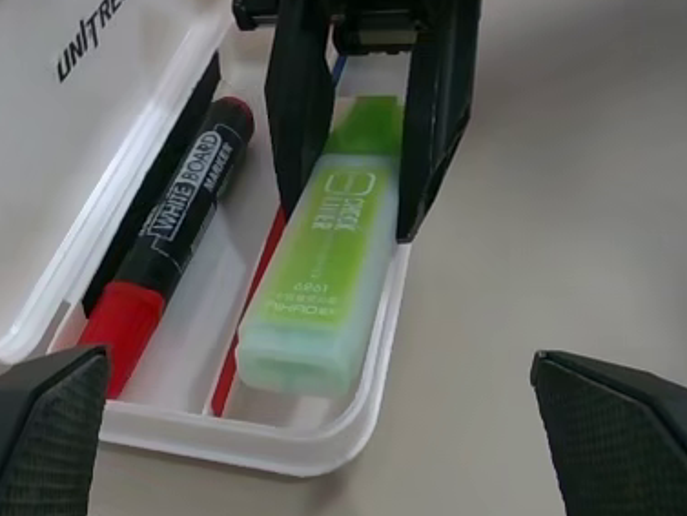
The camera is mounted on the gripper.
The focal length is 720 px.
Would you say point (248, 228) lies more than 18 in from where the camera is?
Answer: no
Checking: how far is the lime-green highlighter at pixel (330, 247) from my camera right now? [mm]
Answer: I'd estimate 163 mm.
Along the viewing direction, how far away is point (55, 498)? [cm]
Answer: Estimated at 7.3 cm.
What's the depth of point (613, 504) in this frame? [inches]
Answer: 3.2 in from the camera.
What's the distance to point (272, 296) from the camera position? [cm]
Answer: Its depth is about 15.4 cm.
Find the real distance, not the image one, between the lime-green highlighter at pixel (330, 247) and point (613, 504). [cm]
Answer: Roughly 9.3 cm.
